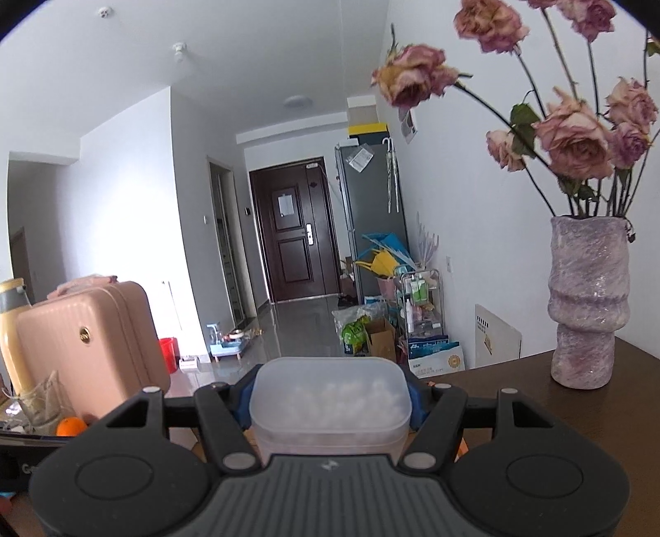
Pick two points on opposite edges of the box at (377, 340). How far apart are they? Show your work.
Physical size ≈ 19.8 cm
Endpoints: (367, 340), (395, 340)
Size in the image = 395 - 367 = 28 px
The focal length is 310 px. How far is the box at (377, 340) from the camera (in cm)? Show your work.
Depth = focal length × physical size / size in the image = 310 × 19.8 / 28 = 219.2 cm
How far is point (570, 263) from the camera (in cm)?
30.7
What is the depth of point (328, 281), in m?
4.734
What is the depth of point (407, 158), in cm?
218.4
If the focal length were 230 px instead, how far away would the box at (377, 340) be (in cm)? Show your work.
Depth = focal length × physical size / size in the image = 230 × 19.8 / 28 = 162.6 cm
